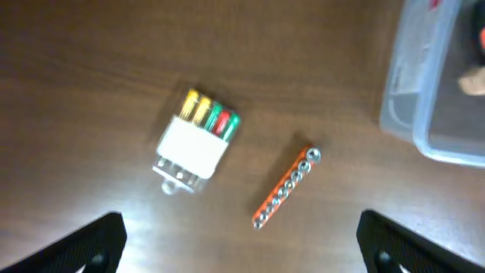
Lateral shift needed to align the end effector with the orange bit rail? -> right by 5.3 centimeters
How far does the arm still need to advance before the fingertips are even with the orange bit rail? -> 16.4 centimeters
